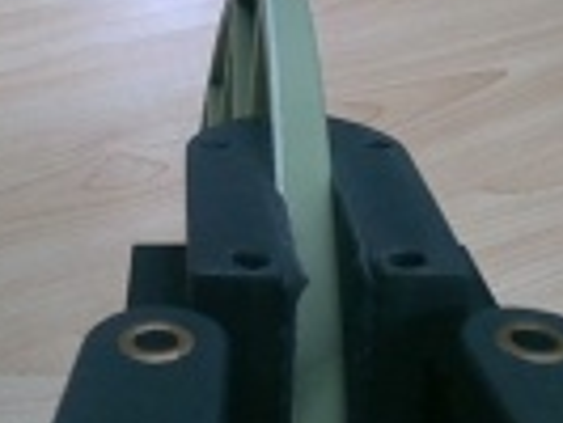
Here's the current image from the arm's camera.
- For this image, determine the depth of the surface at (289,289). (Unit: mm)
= 80
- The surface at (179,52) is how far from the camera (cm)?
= 36.3
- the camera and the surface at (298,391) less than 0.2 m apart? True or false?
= True.
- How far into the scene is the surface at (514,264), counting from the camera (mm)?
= 345
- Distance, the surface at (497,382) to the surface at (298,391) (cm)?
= 2.1
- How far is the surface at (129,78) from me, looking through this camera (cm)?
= 34.6
